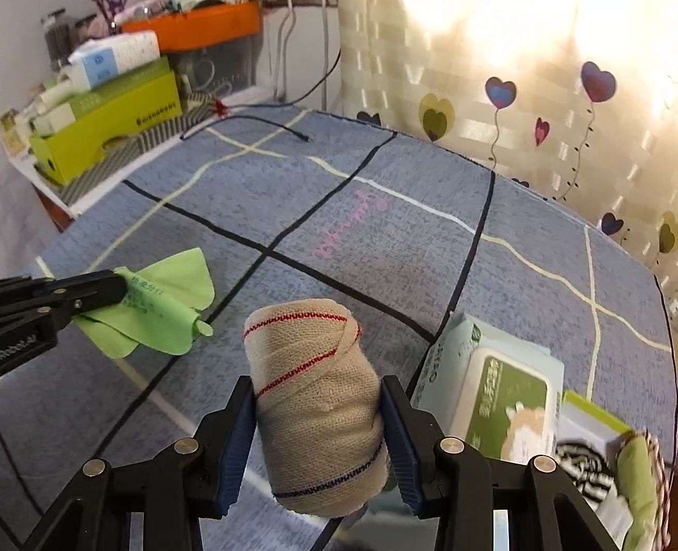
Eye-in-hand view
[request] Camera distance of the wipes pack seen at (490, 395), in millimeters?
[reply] approximately 151 mm
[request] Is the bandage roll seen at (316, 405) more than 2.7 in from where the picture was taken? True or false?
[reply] true
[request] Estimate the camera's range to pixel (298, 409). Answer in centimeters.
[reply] approximately 9.4 cm
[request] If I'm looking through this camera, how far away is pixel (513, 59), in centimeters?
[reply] approximately 32.9 cm
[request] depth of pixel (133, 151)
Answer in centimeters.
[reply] approximately 40.6 cm
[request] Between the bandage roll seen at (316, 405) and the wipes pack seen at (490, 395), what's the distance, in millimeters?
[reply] approximately 108 mm
